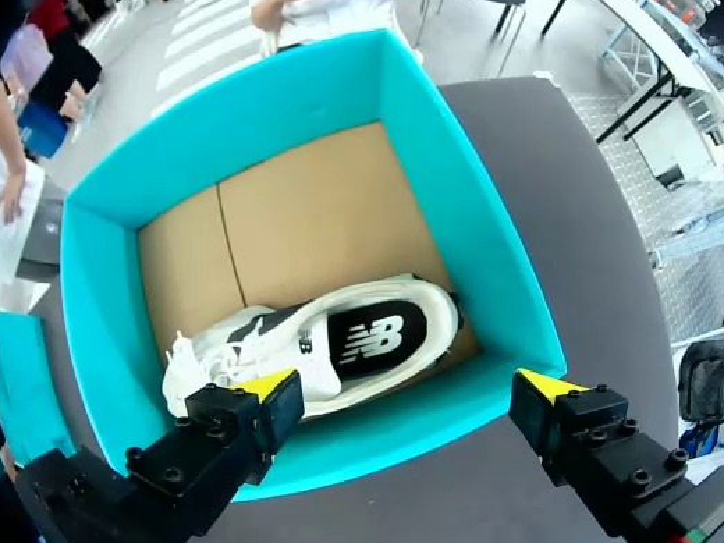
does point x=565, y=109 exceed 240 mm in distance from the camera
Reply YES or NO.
YES.

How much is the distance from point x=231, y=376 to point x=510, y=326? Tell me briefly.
Around 215 mm, point to point.

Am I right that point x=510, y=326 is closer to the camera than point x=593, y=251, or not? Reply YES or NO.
YES.

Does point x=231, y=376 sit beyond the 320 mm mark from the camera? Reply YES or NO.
NO.

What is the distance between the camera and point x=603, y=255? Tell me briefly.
286 mm or so.

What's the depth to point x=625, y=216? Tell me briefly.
The camera is 293 mm from point x=625, y=216.

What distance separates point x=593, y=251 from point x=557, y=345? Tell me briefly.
The distance is about 241 mm.

